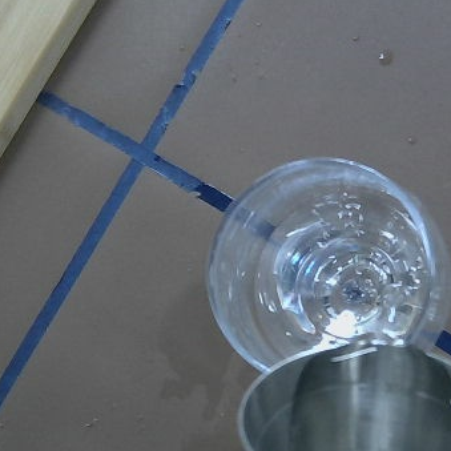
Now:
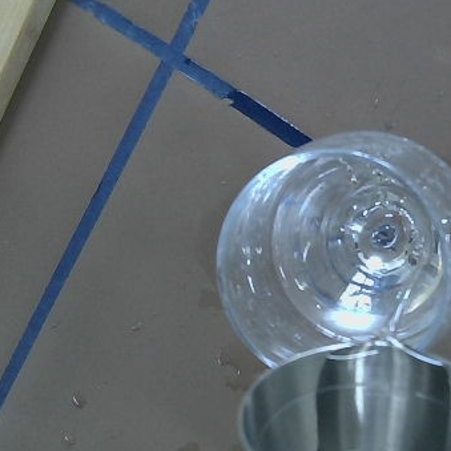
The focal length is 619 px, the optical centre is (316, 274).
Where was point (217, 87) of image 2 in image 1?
[185, 181]
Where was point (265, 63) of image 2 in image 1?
[232, 158]
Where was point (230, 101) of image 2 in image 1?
[198, 194]
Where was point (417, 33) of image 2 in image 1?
[371, 131]
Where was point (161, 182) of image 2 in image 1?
[126, 272]
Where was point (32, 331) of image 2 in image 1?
out of view
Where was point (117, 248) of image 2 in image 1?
[77, 339]
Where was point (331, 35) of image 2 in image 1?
[294, 133]
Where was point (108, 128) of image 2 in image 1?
[75, 221]
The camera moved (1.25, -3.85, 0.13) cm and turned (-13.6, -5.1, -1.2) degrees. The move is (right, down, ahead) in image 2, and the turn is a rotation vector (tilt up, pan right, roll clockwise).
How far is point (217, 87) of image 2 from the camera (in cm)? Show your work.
Match in image 1: (185, 181)
Lens distortion: small
With the camera's turn undone = (185, 181) rotated by (13.6, 5.1, 1.2) degrees = (239, 22)
Shift in y = 22 − 87 = -65 px
Pixels from centre = 22 − 274 = -252 px
Depth = (focal length × move down − pixels from centre × move ahead) / shift = (619 × (-3.85) − (-252) × 0.13) / (-65) = (-2383.15 − (-32.76)) / (-65) = -2350.39 / (-65) = 36.2 cm
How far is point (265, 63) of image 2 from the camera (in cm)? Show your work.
Match in image 1: (232, 158)
Lens distortion: small
With the camera's turn undone = (232, 158) rotated by (13.6, 5.1, 1.2) degrees = (288, -4)
Shift in y = -4 − 63 = -67 px
Pixels from centre = -4 − 274 = -278 px
Depth = (focal length × move down − pixels from centre × move ahead) / shift = (619 × (-3.85) − (-278) × 0.13) / (-67) = (-2383.15 − (-36.14)) / (-67) = -2347.01 / (-67) = 35.0 cm
